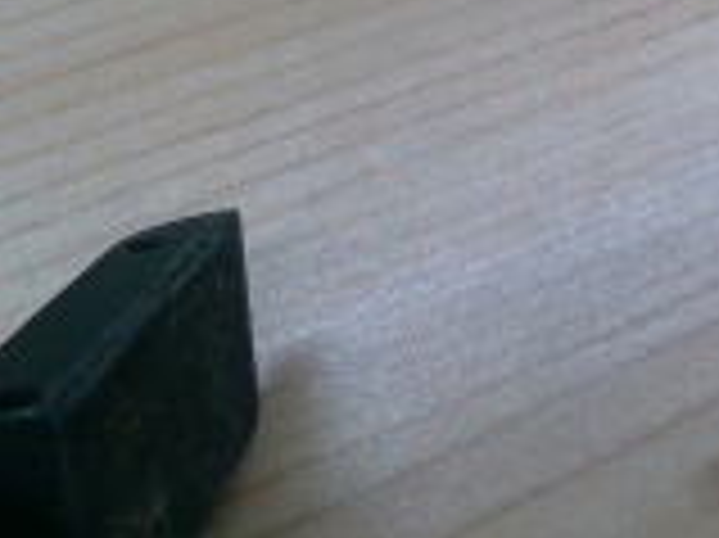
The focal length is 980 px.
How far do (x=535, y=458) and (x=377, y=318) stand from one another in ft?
0.078

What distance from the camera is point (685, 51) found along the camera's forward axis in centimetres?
12.1

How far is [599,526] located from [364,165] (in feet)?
0.166

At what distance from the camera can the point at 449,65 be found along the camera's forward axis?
0.125 metres

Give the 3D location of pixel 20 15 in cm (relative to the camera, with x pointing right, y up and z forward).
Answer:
(-4.5, 3.4, 13.8)

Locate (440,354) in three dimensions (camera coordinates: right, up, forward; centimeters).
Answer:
(0.9, -0.9, 10.9)

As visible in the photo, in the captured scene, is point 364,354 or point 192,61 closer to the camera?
point 364,354

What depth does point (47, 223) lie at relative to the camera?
123 mm

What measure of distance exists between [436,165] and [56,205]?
4.6 cm

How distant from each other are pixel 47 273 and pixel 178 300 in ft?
0.151

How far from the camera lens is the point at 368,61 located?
0.417ft

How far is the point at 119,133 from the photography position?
0.127 m

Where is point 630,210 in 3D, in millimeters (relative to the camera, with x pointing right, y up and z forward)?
(32, 7, 113)

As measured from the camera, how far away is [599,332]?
108 mm

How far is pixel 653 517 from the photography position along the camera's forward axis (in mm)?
99

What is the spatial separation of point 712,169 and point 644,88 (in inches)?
0.56

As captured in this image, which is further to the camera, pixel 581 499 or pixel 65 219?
pixel 65 219

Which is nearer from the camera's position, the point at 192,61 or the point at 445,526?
the point at 445,526

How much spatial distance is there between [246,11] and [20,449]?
0.082 meters

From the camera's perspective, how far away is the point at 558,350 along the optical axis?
0.107m

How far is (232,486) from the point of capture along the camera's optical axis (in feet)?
0.353
